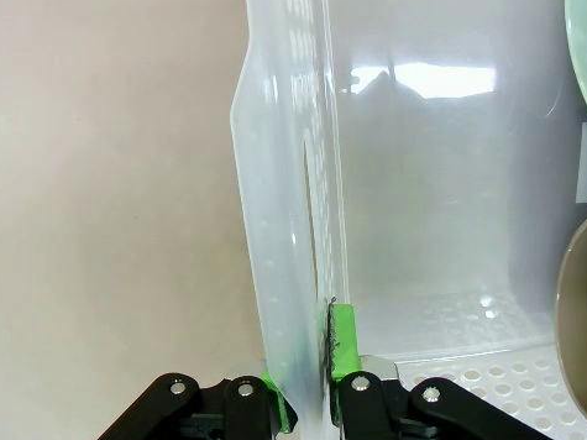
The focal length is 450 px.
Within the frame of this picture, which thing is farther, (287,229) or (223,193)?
(223,193)

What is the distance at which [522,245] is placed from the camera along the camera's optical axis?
0.179 meters

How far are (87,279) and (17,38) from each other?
12.8cm

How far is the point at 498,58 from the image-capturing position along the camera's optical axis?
0.512 ft

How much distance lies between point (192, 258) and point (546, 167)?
0.541ft

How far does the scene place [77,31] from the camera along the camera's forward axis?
0.564 ft

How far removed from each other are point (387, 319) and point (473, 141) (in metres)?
0.087

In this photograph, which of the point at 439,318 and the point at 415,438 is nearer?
the point at 415,438

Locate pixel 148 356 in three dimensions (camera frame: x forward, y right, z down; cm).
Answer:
(23.1, -8.0, 7.6)

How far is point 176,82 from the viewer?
6.90 inches

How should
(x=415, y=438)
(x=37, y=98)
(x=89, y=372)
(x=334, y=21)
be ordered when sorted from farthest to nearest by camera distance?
(x=89, y=372) → (x=37, y=98) → (x=334, y=21) → (x=415, y=438)

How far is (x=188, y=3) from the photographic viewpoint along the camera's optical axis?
0.534 feet

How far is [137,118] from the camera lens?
0.183 m

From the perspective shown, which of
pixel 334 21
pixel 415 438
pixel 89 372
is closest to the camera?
pixel 415 438

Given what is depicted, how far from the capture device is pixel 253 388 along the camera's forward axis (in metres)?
0.105

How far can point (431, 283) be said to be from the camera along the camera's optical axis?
0.188 metres

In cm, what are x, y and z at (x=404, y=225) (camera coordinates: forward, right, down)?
(18.1, 4.6, 0.2)

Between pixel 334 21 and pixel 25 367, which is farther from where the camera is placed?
pixel 25 367

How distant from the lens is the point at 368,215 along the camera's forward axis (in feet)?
0.593

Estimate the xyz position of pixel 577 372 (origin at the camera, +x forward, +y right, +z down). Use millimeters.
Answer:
(160, 123, 68)

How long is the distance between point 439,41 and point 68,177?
0.177 meters

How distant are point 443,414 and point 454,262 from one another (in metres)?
0.102

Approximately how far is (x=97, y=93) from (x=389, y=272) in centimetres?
15.1
